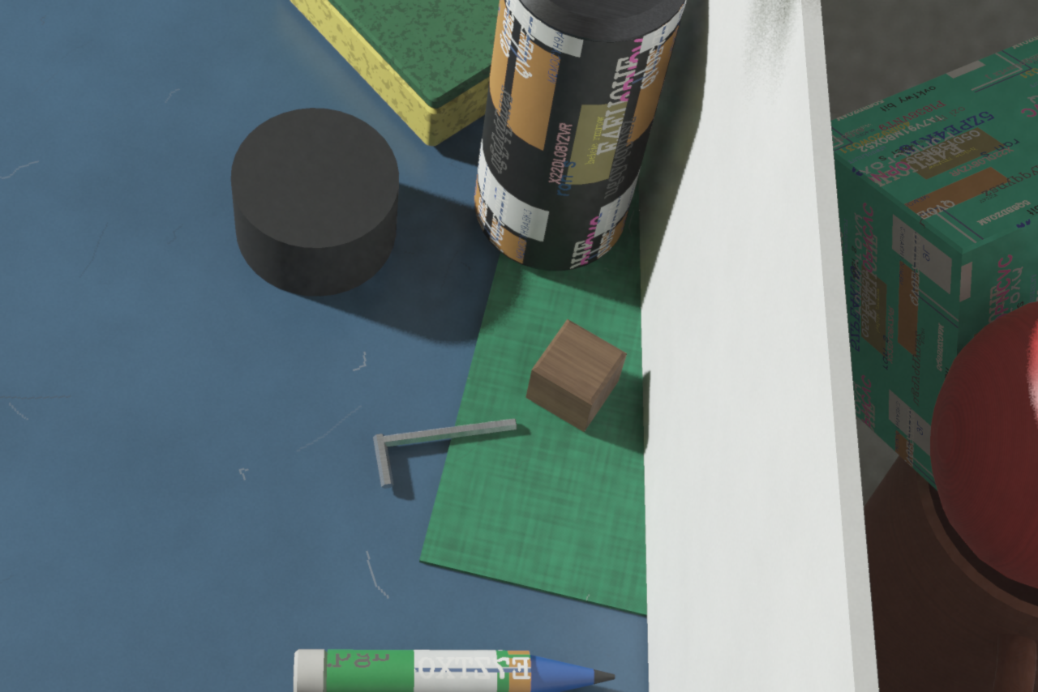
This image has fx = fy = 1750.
Query: How far does the camera sit from the cap near x=315, y=201, in inches? Return JSON.
Result: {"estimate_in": 22.4}
Query: I'm wondering how far the cap near x=315, y=201 is from the cube near x=575, y=375. Measure in inches. Return JSON.
Result: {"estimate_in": 4.0}
Query: Is the marker near x=436, y=672 farther from the camera than pixel x=708, y=669? Return JSON.
Result: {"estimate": true}
Query: Using depth, how far is the hex key near x=430, y=436 from pixel x=799, y=425, in inches? Return JSON.
Result: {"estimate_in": 8.7}
Query: Depth reading at the cube near x=575, y=375, in inches? Return JSON.
Result: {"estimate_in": 21.8}
